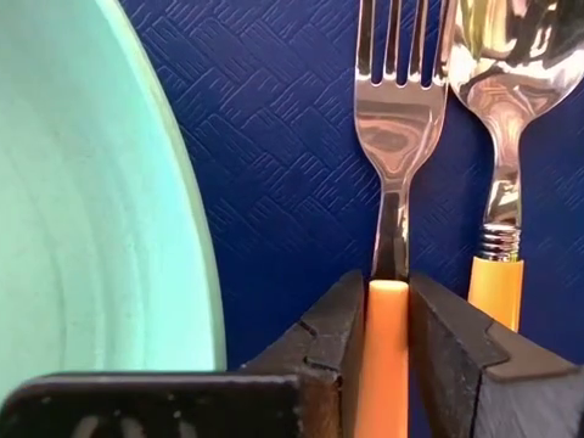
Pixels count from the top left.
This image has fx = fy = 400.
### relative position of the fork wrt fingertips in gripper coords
Right 0.2 cm, then up 4.7 cm, then forward 0.7 cm

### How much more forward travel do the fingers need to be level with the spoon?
1.0 cm

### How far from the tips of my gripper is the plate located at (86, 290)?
7.5 cm

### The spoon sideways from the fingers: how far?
Right 3.3 cm

